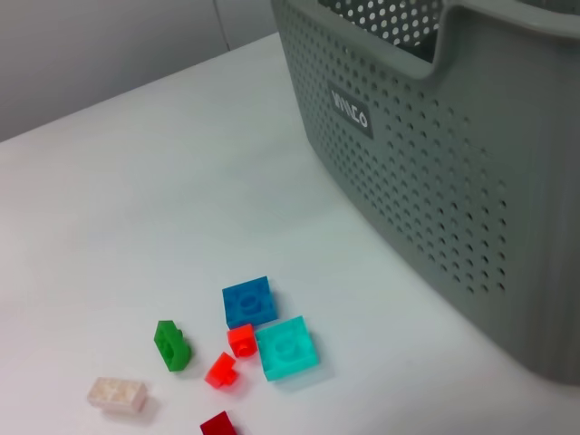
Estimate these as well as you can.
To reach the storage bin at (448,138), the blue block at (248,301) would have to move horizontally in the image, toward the right.
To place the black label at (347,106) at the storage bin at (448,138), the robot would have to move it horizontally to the right in the image.
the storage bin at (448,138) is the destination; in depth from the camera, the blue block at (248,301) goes closer
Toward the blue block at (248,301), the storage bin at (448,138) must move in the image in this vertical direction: down.
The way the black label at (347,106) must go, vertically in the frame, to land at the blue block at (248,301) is down.
